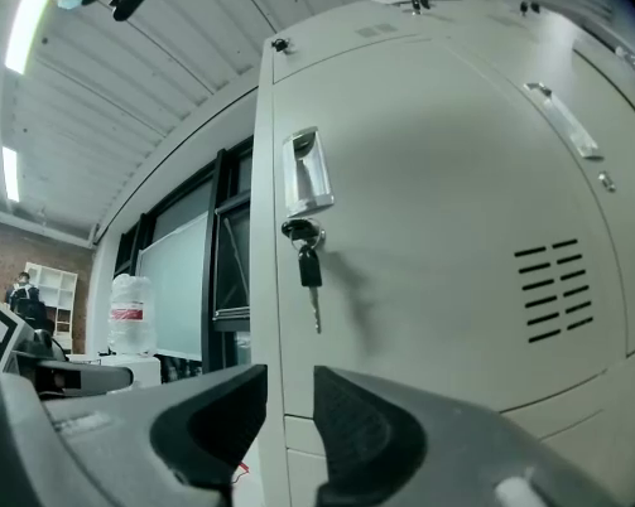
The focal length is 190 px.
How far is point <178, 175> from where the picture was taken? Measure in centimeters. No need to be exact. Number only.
171
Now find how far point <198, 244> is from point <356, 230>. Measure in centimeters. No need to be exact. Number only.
162
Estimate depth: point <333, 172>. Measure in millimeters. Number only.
167
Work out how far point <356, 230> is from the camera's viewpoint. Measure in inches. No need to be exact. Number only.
6
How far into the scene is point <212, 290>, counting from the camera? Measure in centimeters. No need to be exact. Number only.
112
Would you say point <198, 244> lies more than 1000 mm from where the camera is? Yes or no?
Yes
